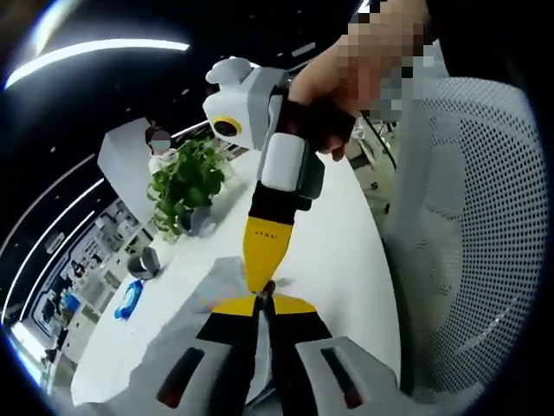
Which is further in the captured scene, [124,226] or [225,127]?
[124,226]

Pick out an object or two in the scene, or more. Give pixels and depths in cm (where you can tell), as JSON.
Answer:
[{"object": "potted plant", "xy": [183, 181], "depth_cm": 57.8}, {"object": "white mesh chair", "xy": [467, 225]}, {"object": "towel", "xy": [172, 334]}, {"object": "table", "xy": [338, 242], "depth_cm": 26.2}, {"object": "blue pack", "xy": [130, 299], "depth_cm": 44.7}]

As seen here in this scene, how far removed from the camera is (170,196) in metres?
0.593

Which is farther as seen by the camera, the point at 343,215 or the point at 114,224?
the point at 114,224

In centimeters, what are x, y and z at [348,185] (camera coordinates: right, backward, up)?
(16.7, -36.4, 5.4)

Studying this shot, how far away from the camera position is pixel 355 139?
87.9 centimetres

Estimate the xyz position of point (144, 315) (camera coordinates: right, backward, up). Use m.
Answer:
(-0.352, -0.361, -0.294)

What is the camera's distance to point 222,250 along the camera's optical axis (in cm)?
43.3

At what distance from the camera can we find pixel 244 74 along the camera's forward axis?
0.407 feet

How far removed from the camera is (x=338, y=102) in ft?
0.422

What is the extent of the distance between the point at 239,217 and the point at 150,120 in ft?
14.531

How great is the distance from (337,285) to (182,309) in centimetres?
31.4

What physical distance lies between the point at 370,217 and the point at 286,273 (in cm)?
15.9

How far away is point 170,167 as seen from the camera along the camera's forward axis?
0.613 m

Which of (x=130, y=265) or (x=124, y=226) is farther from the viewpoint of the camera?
(x=124, y=226)

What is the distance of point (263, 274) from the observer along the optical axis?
0.110m

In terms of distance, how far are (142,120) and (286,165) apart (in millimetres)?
4349

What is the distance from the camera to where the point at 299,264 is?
0.885ft
